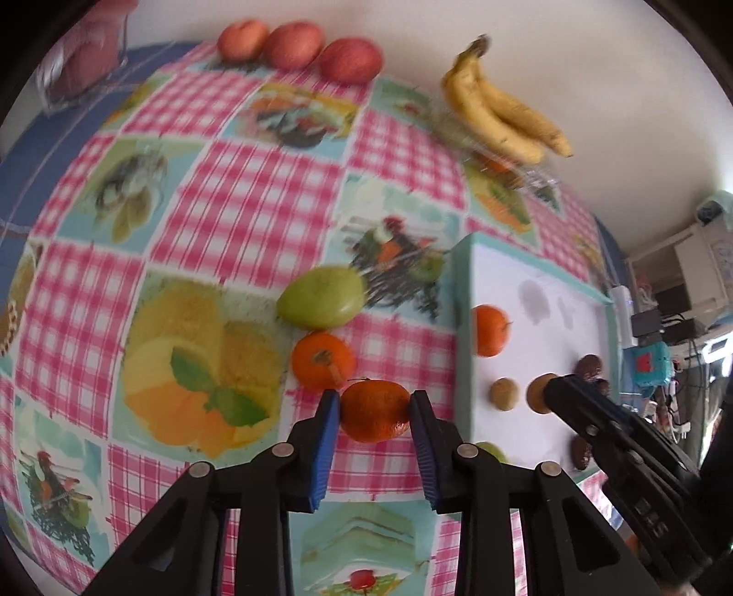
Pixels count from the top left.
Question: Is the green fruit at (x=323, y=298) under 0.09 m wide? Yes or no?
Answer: Yes

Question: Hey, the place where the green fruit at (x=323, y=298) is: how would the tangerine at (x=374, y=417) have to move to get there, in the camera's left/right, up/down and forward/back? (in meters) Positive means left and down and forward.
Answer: [0.027, -0.054, 0.038]

